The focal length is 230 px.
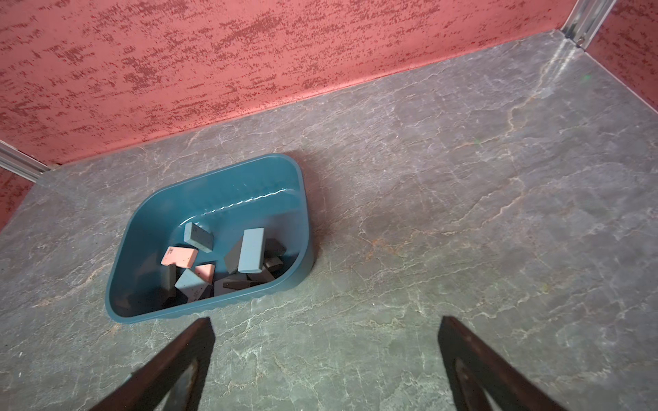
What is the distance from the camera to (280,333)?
0.853ft

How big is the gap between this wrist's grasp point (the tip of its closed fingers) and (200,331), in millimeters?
49

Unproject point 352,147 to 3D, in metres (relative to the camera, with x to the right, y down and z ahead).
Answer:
(0.044, -0.080, 0.366)

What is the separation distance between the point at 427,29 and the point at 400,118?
160 mm

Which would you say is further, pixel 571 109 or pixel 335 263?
pixel 571 109

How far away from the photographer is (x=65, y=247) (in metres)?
0.412

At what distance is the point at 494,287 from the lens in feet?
0.765

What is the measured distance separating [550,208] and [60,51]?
747mm

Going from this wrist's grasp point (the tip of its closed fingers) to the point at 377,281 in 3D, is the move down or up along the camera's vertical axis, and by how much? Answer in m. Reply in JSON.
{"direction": "down", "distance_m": 0.034}

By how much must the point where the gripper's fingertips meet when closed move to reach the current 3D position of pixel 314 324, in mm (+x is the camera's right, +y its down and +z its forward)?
(-12, 76, 161)

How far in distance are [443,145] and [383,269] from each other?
189 mm

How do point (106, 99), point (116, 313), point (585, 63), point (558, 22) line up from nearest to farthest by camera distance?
1. point (116, 313)
2. point (585, 63)
3. point (558, 22)
4. point (106, 99)

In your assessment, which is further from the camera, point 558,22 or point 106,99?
point 106,99

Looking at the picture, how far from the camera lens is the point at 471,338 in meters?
0.077

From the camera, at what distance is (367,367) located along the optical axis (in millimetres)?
226

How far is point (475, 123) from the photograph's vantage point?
0.332 m

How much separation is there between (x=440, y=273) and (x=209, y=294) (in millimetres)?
279

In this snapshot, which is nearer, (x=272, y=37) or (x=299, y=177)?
(x=299, y=177)

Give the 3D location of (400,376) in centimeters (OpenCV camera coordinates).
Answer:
(7.1, 15.3, 21.7)

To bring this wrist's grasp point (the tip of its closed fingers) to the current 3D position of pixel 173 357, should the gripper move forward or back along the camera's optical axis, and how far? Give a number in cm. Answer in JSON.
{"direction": "back", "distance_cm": 2.1}

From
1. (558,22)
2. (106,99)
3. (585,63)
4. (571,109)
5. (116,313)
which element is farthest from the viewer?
(106,99)

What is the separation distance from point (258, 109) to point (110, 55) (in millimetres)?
253

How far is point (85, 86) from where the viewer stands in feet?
1.430

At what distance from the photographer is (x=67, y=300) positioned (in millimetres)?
353

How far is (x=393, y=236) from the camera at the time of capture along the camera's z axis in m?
0.283

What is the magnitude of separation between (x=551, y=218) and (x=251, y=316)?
1.160 feet

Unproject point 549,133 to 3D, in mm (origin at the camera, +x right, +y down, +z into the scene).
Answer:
(290, -82, 297)
